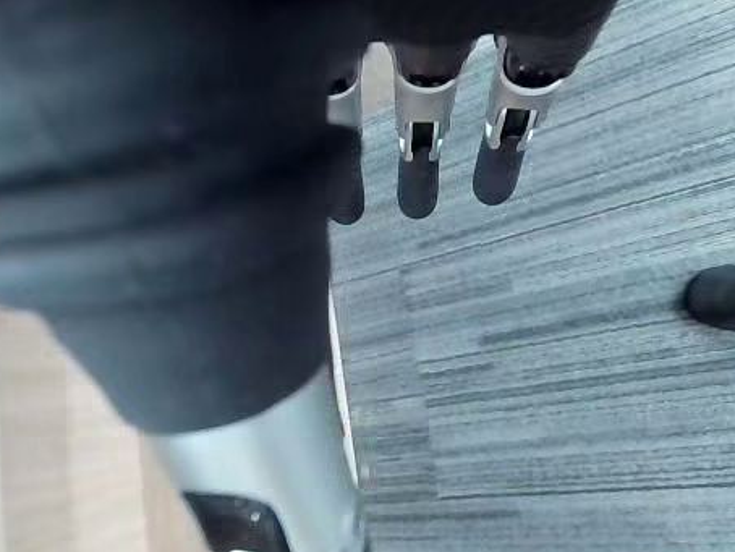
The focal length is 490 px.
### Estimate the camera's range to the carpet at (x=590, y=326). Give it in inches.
22.7

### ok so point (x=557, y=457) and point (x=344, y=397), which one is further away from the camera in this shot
point (x=344, y=397)

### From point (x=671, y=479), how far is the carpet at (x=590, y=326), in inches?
7.3

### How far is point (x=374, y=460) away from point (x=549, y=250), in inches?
14.6

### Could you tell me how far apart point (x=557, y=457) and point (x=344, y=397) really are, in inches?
11.9

